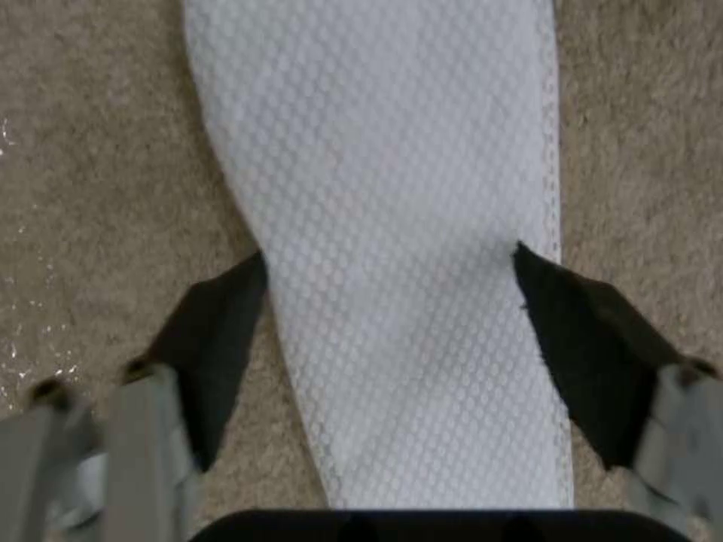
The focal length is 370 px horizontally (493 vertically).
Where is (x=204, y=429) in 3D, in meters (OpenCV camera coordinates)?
(-0.036, 0.027, 0.083)

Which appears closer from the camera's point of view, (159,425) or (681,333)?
(159,425)

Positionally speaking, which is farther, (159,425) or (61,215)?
(61,215)

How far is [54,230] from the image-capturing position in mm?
119

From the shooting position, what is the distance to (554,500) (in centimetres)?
14.9

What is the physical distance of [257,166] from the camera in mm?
121

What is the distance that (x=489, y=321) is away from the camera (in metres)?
0.139

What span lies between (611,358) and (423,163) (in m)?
0.071

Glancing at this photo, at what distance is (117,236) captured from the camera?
120 millimetres

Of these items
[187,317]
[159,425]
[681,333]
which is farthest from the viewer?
[681,333]

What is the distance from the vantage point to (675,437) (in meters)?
0.074

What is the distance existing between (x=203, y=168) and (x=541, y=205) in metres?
0.118

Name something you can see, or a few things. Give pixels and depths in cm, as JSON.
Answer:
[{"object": "slipper", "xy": [376, 151], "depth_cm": 12.6}]

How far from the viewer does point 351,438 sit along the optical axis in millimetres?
138

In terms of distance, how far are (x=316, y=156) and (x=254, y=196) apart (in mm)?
23

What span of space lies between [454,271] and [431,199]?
22mm

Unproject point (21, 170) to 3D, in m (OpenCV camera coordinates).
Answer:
(-0.108, -0.024, 0.116)

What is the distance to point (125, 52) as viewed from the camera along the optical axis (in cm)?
11.4
